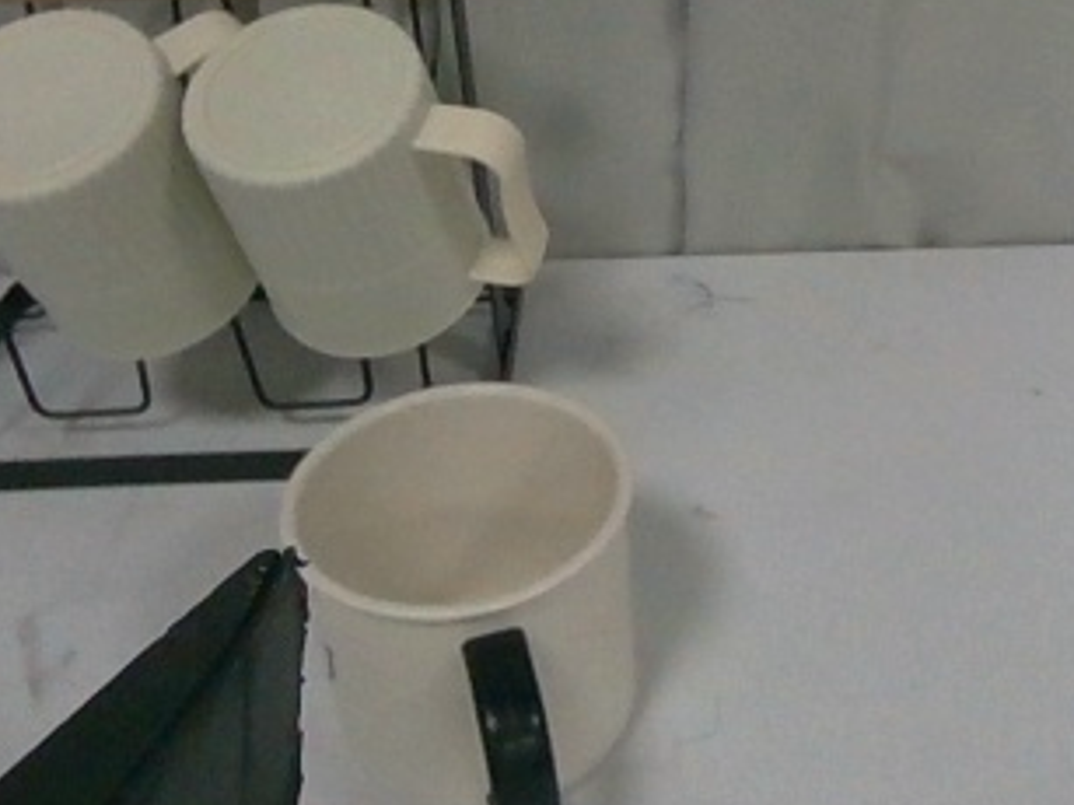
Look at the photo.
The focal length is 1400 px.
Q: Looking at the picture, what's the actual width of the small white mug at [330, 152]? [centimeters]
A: 8 cm
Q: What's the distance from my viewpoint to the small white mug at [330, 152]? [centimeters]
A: 41 cm
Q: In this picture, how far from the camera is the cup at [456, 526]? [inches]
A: 17 in
